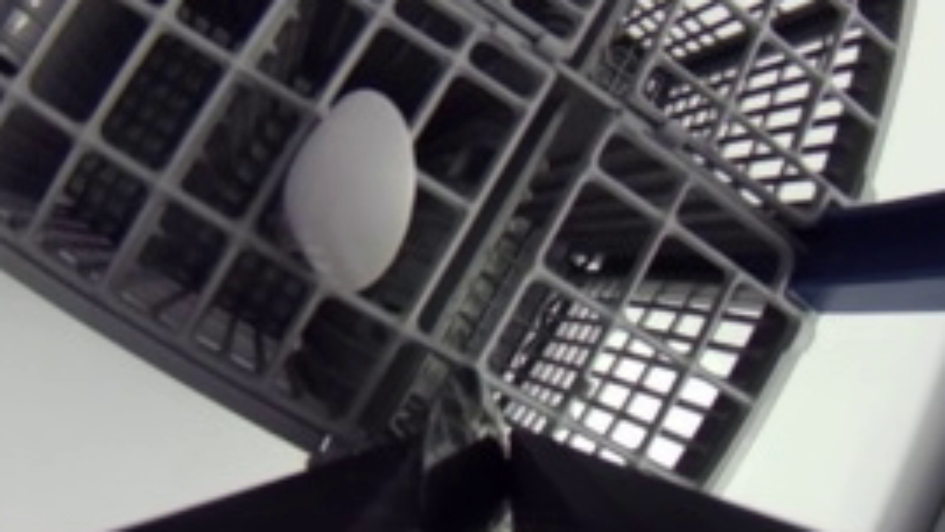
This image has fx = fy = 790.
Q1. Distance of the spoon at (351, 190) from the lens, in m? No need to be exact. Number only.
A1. 0.10

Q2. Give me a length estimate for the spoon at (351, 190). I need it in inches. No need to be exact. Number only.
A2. 1

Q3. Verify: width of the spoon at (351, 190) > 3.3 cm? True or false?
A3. false

